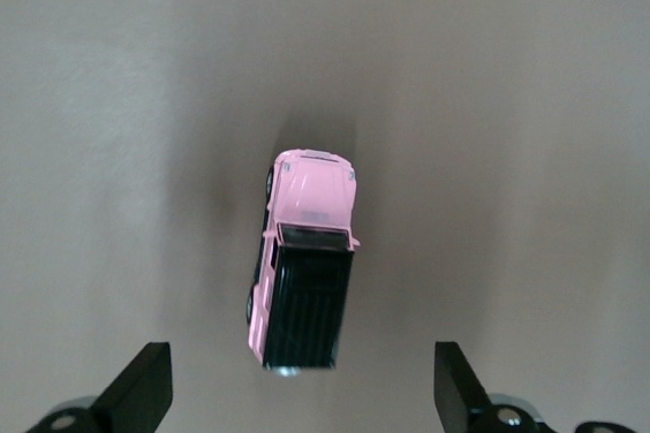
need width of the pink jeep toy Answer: 0.056 metres.
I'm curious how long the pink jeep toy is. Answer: 0.132 metres.
